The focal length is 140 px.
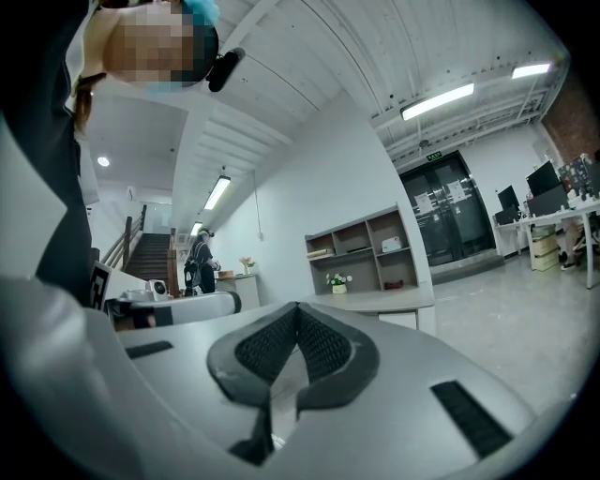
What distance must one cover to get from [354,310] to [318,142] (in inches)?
71.60

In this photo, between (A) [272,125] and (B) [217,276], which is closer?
(A) [272,125]

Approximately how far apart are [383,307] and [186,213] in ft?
15.407

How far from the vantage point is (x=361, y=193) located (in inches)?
48.63

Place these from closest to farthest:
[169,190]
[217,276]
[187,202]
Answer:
[217,276], [187,202], [169,190]

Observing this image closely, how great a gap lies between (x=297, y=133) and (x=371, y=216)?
1665mm

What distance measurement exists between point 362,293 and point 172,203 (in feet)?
12.656

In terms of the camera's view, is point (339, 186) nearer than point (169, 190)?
Yes

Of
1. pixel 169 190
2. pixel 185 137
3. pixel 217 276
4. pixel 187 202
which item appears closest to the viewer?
pixel 185 137

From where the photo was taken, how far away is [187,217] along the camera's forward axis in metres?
3.640

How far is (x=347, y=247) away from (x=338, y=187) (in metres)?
0.621

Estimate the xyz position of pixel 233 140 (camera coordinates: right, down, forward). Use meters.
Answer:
(-1.010, -1.495, 1.860)

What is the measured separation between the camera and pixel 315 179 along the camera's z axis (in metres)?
1.605

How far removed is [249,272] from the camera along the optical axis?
237.8 centimetres

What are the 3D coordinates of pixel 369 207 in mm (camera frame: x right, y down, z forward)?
(636, -253, 1182)

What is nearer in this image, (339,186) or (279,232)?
(339,186)

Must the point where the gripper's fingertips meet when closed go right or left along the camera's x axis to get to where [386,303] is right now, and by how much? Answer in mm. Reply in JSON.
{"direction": "right", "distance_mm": 529}

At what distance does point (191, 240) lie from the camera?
476.8 cm

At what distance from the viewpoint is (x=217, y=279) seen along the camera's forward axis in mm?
2277

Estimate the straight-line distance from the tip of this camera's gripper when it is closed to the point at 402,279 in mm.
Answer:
1218

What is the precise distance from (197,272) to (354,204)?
207.3 centimetres

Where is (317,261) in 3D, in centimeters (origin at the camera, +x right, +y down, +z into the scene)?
(19.9, 27.0, 149.8)

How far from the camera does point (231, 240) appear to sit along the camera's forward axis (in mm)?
3202

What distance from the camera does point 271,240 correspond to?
2131 mm

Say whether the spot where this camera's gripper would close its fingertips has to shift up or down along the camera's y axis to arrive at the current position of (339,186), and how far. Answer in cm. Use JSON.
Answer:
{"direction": "up", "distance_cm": 56.7}

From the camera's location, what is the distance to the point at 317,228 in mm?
1571

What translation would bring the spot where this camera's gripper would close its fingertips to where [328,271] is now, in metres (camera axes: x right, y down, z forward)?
(0.315, 0.314, 1.319)
